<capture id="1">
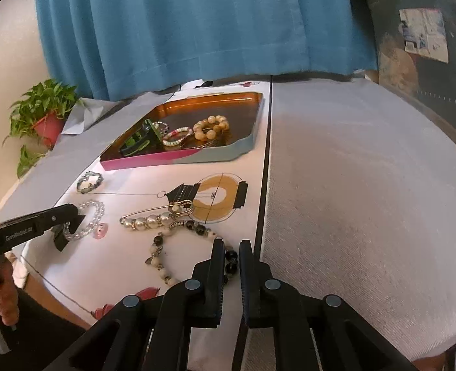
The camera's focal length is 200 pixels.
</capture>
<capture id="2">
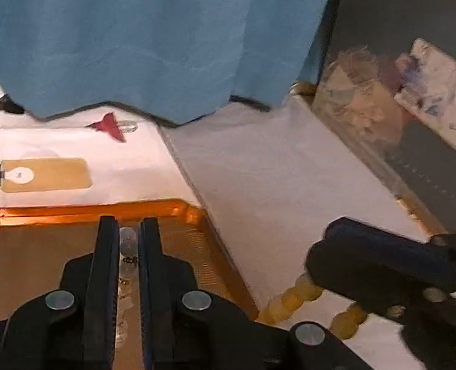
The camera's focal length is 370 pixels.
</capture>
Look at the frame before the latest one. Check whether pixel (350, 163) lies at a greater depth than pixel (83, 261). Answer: Yes
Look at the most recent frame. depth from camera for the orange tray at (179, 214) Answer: The orange tray at (179, 214) sits about 42.5 cm away.
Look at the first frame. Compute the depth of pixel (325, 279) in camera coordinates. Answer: That's 10.2 cm.
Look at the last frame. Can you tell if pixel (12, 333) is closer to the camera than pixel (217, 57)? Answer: Yes
